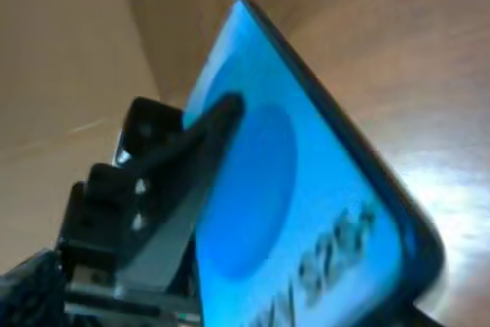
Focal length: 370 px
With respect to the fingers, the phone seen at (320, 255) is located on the right.
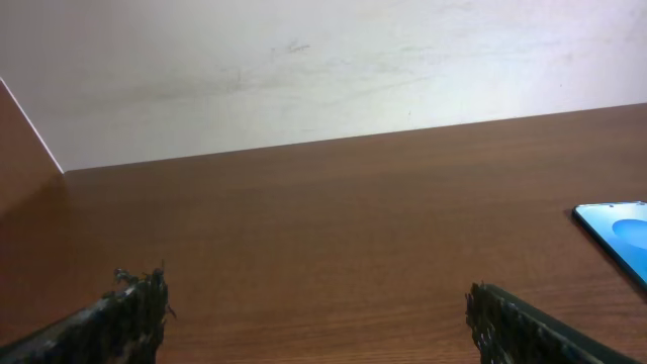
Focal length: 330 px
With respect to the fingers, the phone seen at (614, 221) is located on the right.
